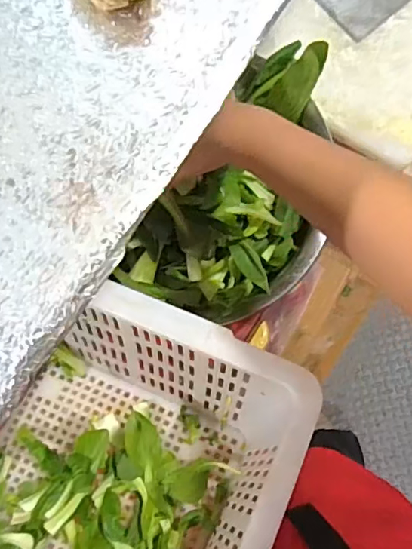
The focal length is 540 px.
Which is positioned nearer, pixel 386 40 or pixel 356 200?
pixel 356 200

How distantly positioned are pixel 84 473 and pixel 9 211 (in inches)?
17.31

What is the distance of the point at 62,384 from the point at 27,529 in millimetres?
170

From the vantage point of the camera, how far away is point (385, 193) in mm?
306

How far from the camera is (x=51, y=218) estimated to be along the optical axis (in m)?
0.200

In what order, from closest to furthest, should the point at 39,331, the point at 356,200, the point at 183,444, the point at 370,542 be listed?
the point at 39,331 → the point at 356,200 → the point at 370,542 → the point at 183,444

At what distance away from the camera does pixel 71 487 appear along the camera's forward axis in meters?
0.574

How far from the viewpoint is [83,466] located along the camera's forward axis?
577 mm

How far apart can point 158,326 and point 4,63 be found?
0.329 meters

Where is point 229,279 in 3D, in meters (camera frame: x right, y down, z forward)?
(0.026, 0.006, 0.589)

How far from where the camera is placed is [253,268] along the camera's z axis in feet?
1.832

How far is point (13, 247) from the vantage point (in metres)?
0.200

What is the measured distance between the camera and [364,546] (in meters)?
0.470

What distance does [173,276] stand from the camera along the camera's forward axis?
0.576 meters

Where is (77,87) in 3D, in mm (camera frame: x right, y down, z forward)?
(-47, -69, 208)

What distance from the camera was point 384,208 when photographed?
0.304 metres

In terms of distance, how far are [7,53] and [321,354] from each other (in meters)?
1.002

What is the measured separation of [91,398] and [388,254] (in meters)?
0.470

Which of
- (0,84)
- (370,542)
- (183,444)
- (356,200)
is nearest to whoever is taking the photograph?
(0,84)

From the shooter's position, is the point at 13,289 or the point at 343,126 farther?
the point at 343,126

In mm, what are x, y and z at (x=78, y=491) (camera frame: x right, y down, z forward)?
(-137, 234, 571)

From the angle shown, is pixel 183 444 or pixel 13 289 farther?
pixel 183 444

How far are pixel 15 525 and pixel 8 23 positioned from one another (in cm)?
54.3
